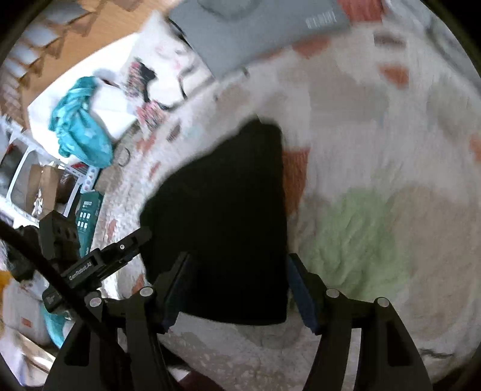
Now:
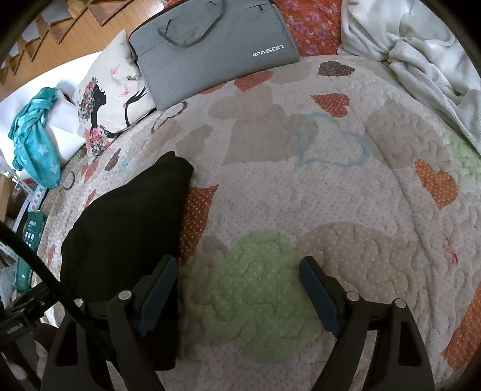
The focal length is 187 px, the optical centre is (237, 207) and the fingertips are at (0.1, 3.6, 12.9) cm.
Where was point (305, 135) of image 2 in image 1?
[380, 101]
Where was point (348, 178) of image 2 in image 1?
[422, 144]
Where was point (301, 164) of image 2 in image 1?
[382, 128]
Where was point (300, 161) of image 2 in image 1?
[380, 124]
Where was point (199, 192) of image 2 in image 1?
[292, 152]
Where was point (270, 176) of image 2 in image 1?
[357, 137]
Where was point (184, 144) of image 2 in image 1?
[261, 108]
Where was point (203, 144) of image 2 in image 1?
[283, 107]
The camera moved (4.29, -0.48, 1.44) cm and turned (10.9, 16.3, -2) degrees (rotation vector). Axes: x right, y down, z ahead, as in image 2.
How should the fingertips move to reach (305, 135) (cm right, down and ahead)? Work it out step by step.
Same point in image 1: (380, 101)
Lens distortion: too large to triangulate
Depth by eye ~ 18.2 cm
Right of the camera ~ 7.4 cm
Down from the camera ~ -7.8 cm
From the fingertips = (right, down, depth) - fingertips = (7.4, -7.8, 18.2) - (0.1, 3.6, 12.9) = (7.3, -11.4, 5.3) cm
Between the fingers? no
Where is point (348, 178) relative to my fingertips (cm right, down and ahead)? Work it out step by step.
Same point in image 1: (422, 144)
Lens distortion: too large to triangulate
Depth by eye ~ 13.7 cm
Right of the camera ~ 9.4 cm
Down from the camera ~ -2.5 cm
From the fingertips = (right, down, depth) - fingertips = (9.4, -2.5, 13.7) - (0.1, 3.6, 12.9) = (9.3, -6.1, 0.8) cm
Between the fingers? no
